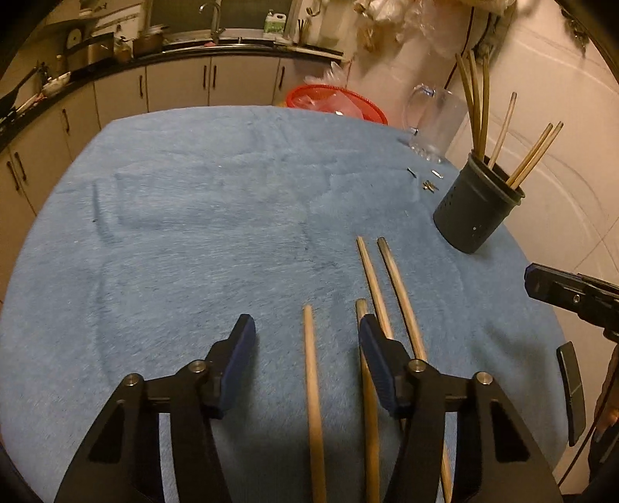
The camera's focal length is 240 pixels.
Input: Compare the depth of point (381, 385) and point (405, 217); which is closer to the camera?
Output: Pretty sure it's point (381, 385).
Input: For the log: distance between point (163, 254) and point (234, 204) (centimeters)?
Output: They're about 7.5 cm apart.
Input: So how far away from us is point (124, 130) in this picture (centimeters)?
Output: Its depth is about 25.4 cm.
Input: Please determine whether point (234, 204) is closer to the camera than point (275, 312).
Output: no
